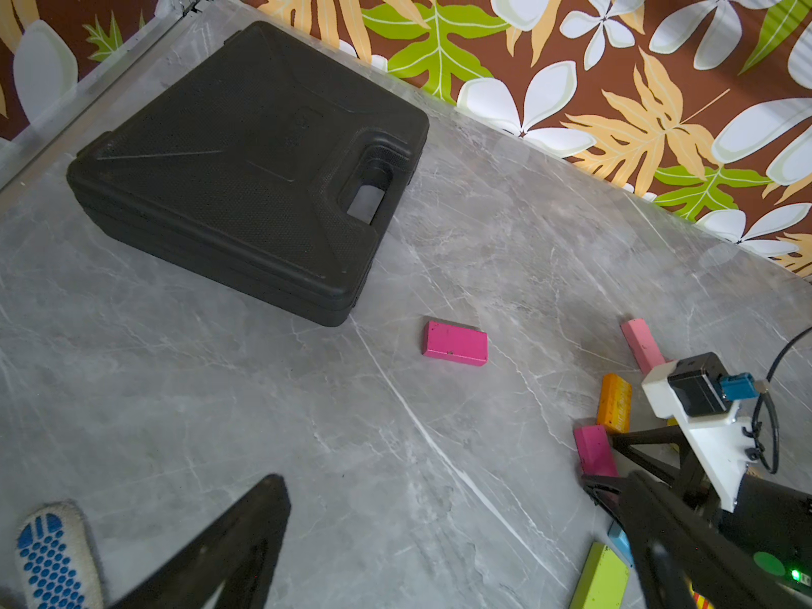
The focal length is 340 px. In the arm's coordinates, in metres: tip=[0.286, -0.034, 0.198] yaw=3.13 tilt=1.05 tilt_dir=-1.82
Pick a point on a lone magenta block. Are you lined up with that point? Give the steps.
Lone magenta block: pixel (455, 343)
Spot straight below the gripper: (350, 508)
Offset right in the picture ≈ 0.074 m
Offset up in the picture ≈ 0.124 m
Picture right, in the arm's axes = (cos(yaw), sin(yaw)) = (cos(3.13), sin(3.13)) = (-1.000, 0.012)
Picture up, in the arm's axes = (-sin(yaw), cos(yaw)) = (-0.012, -1.000)
Move = offset right · picture right + offset up · picture up = 0.074 · (-1.000, 0.012) + 0.124 · (-0.012, -1.000) = (-0.075, -0.123) m
New position = tip + move = (0.286, -0.034) + (-0.075, -0.123) = (0.211, -0.157) m
Distance to move = √((-0.075)² + (-0.123)²) = 0.144 m
Lined up (within 0.02 m)? 0.144 ≥ 0.02, so no
